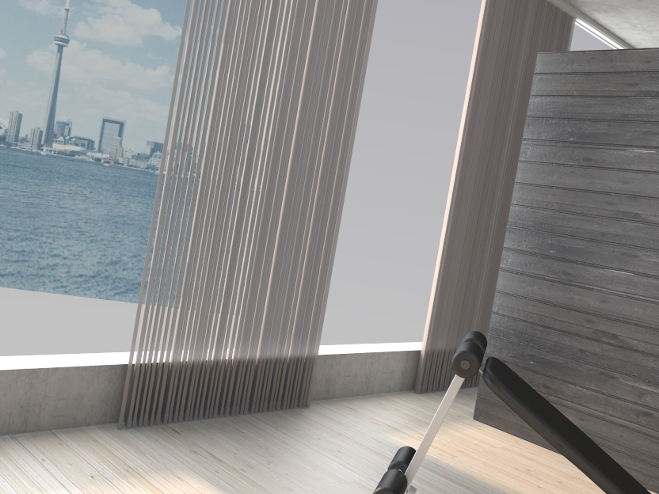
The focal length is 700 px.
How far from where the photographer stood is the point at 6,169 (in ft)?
99.5

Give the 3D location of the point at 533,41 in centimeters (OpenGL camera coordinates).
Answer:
(139, 140, -471)

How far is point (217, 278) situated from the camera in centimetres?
325

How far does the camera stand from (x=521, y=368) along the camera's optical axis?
12.7ft

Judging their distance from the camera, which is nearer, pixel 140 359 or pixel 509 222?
pixel 140 359

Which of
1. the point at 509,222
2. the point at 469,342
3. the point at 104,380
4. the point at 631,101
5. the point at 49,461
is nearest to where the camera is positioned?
the point at 469,342

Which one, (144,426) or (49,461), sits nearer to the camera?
(49,461)

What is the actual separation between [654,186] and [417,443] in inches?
68.1

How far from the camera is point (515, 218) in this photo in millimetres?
3971

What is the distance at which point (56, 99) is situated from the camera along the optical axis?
3047cm

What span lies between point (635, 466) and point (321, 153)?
2178 mm

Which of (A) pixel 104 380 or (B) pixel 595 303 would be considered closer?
(A) pixel 104 380

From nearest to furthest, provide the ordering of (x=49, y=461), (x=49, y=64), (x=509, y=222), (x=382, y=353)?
(x=49, y=461) → (x=509, y=222) → (x=382, y=353) → (x=49, y=64)

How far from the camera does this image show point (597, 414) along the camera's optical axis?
3.55m

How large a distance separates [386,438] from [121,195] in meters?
29.8

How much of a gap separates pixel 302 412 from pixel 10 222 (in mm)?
30193

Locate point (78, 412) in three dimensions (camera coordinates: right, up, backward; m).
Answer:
(-1.05, -0.69, -2.98)

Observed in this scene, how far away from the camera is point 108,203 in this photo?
31424 mm

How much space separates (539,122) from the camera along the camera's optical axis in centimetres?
391

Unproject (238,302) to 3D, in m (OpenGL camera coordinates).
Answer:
(-0.44, -0.27, -3.37)

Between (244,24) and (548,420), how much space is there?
2.11 meters

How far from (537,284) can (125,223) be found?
97.4ft

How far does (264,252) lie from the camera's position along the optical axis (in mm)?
3409
